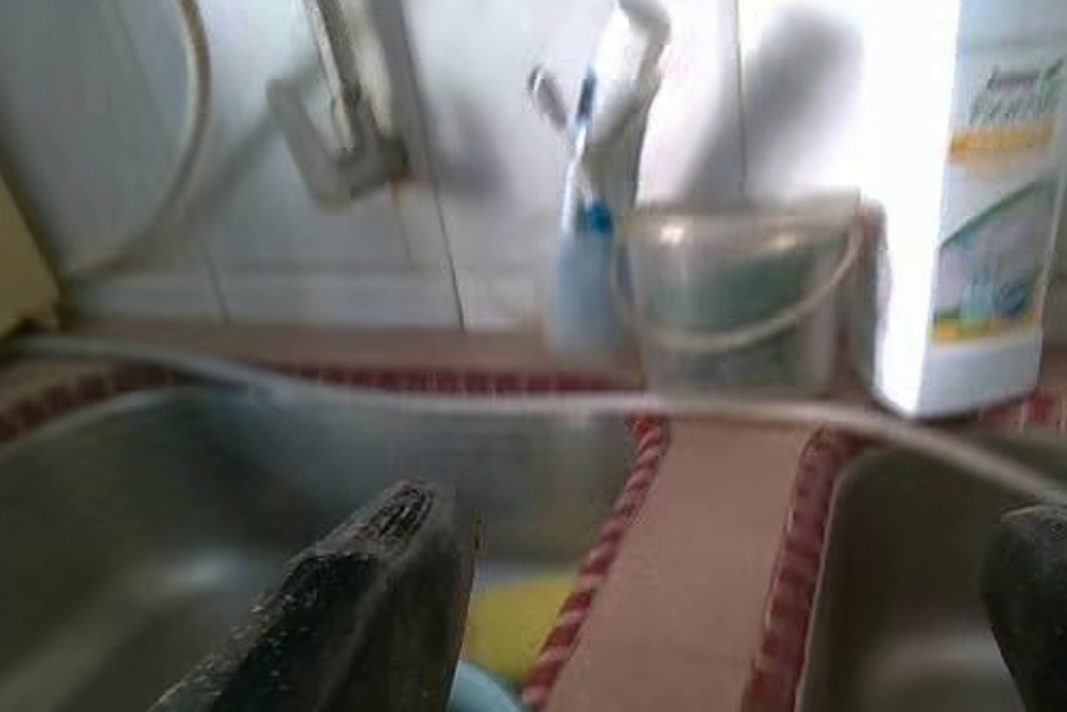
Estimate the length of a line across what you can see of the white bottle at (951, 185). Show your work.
True span ≈ 7.8 cm
Edge pixels: (883, 174), (1060, 205)
Span in the image = √((1060 − 883)² + (205 − 174)²) = 180 px
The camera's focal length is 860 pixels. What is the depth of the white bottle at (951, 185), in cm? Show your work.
Distance from the camera = focal length × true span / span in the image = 860 × 7.8 / 180 = 37.3 cm
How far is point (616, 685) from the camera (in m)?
0.29
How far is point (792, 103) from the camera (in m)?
0.45
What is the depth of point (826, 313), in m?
0.40
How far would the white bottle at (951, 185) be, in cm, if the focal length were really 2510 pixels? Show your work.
Distance from the camera = focal length × true span / span in the image = 2510 × 7.8 / 180 = 108.8 cm
